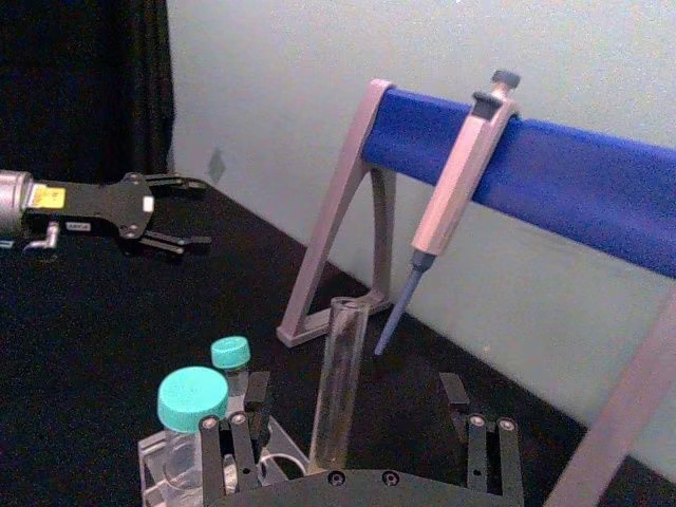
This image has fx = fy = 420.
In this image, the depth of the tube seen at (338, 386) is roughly eight inches.
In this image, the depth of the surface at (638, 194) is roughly ten inches.
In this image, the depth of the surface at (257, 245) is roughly twenty-six inches.
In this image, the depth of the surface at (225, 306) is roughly nineteen inches.
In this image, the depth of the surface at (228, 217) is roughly twenty-nine inches.
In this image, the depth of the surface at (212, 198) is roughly thirty-two inches.
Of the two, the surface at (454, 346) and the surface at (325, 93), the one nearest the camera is the surface at (454, 346).
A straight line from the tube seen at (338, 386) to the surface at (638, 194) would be eight inches long.
